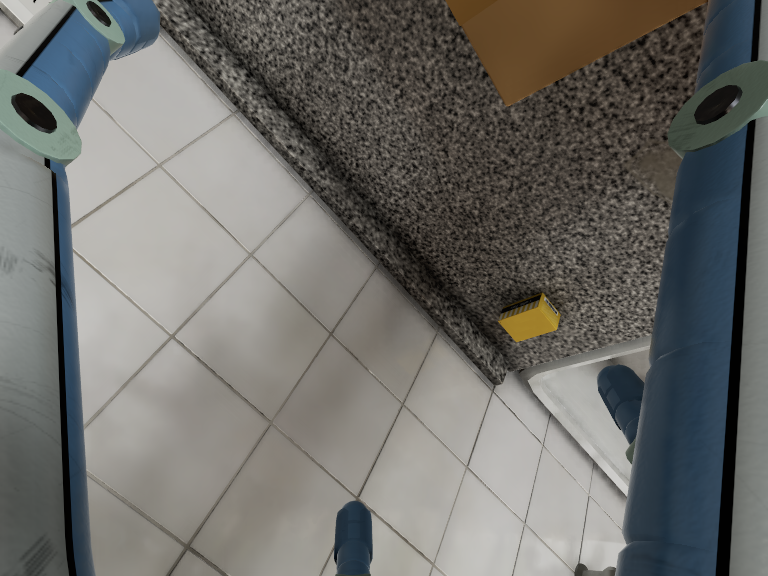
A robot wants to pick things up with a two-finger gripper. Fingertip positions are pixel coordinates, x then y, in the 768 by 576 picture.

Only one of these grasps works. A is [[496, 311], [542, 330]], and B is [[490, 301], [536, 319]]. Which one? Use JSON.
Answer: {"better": "A", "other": "finger_hits_object"}

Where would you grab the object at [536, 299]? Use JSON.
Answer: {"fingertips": [[499, 311], [546, 293]]}

